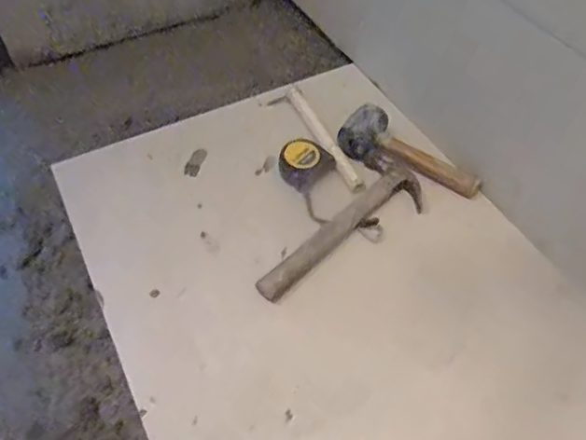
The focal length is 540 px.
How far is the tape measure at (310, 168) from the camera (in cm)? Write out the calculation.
Opposite edges: (284, 181), (322, 147)
Physical size ≈ 8.0 cm
Size in the image = sqrt((322 - 284)^2 + (181 - 147)^2) = 51 px
Distance from the camera = focal length * physical size / size in the image = 540 * 8.0 / 51 = 84.7 cm
